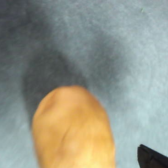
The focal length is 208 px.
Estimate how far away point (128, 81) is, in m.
0.188
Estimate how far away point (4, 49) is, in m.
0.168
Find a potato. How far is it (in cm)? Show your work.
Pixel: (74, 138)
Edges: (37, 159), (114, 143)
Size in pixels = √((114 − 37)² + (159 − 143)²) = 79 px
True size ≈ 5.2 cm
Depth = focal length × true size ÷ size in pixels = 208 × 5.2 ÷ 79 = 13.7 cm
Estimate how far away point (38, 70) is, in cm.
17.5
